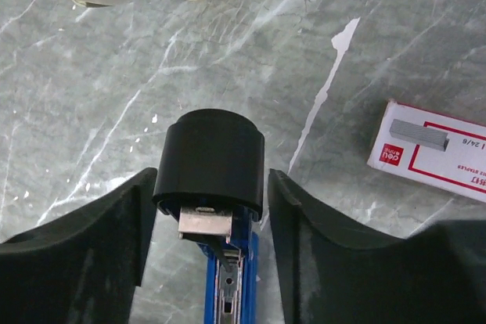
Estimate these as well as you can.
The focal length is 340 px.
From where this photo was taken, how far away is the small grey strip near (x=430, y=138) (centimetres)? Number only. 17.5
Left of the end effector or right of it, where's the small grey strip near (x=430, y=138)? right
